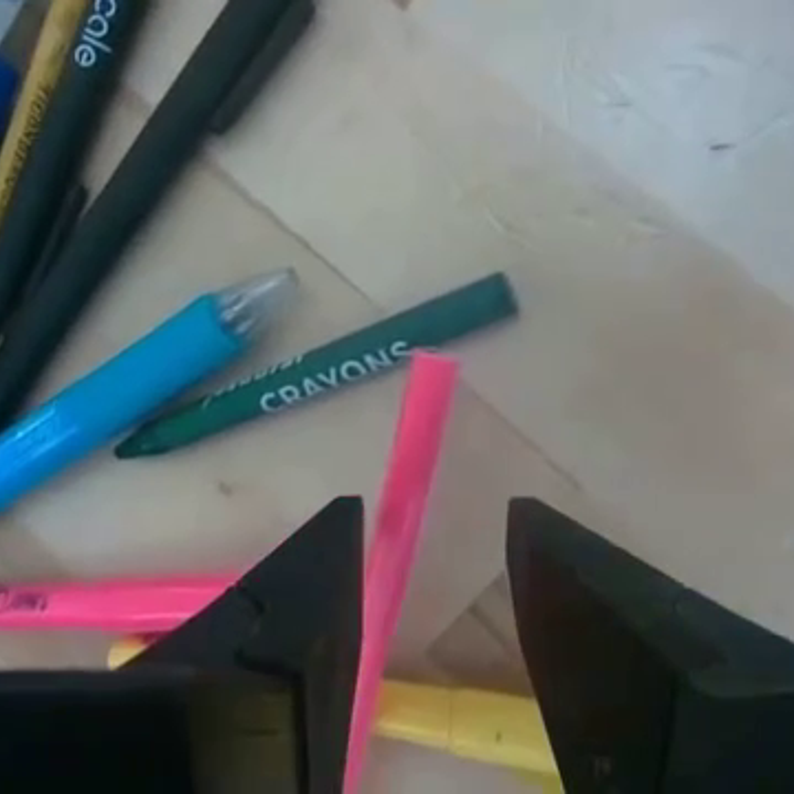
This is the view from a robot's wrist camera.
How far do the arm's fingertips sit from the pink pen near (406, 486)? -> That's about 15 mm.
